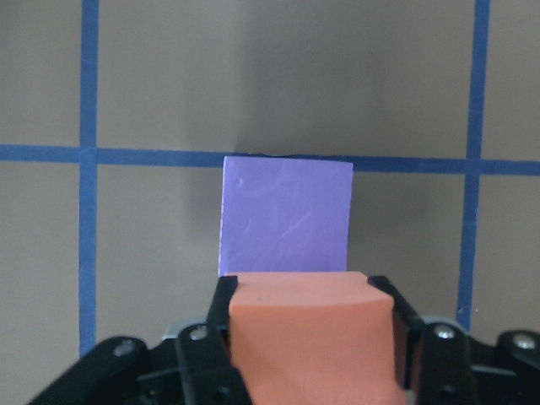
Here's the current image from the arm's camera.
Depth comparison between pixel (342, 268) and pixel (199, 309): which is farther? Pixel (199, 309).
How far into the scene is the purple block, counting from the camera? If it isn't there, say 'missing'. Around 19 centimeters.
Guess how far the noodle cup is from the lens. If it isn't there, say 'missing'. missing
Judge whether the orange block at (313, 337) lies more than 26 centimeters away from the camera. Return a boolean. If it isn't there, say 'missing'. False
